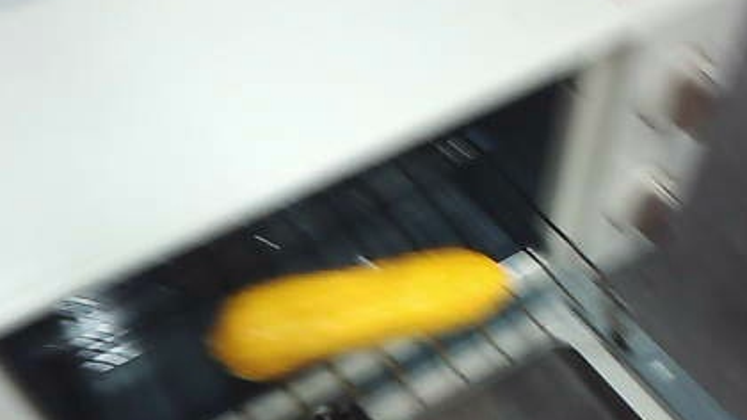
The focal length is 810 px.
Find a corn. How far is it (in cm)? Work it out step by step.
Position in the image: (361, 308)
Endpoints: (211, 346), (503, 267)
Apparent size = √((503 - 211)² + (346 - 267)²) = 302 px
Physical size ≈ 13.7 cm
Depth = focal length × physical size / apparent size = 810 × 13.7 / 302 = 36.7 cm
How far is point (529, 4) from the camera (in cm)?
32.7
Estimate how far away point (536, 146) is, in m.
0.390
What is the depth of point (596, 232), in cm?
42.5
